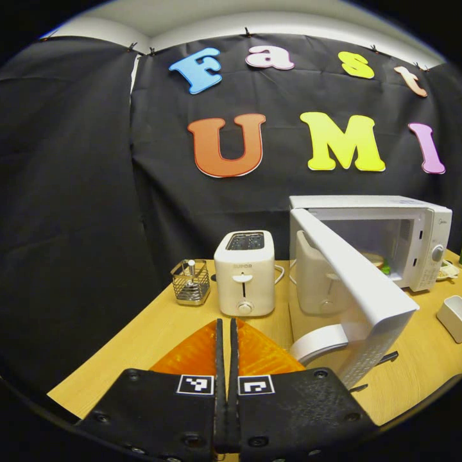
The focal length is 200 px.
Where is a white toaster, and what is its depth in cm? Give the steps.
Pixel: (244, 254)
Edges: (216, 274), (274, 272)
Span in pixels = √((274 - 216)² + (274 - 272)²) = 58 px
Real span ≈ 11.4 cm
Distance from the camera = focal length × real span / span in pixels = 200 × 11.4 / 58 = 39.3 cm
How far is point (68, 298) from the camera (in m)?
0.512
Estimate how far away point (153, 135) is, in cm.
72.0
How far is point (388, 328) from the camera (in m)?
0.070
